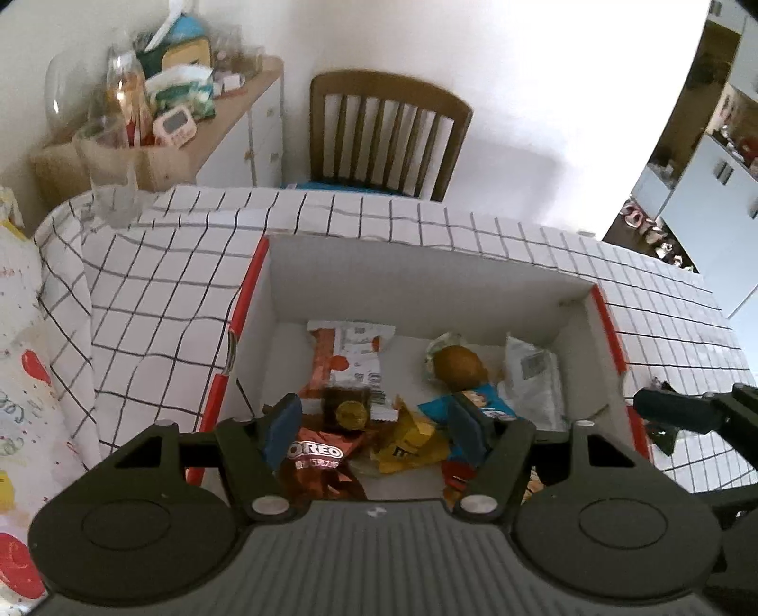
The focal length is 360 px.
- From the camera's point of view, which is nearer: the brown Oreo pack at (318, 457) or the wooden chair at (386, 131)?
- The nearer one is the brown Oreo pack.
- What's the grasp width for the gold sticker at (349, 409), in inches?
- It's about 0.8 in across.
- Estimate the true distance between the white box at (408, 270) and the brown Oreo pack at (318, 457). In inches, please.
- approx 5.9 in
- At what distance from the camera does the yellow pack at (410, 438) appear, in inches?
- About 9.2 in from the camera.
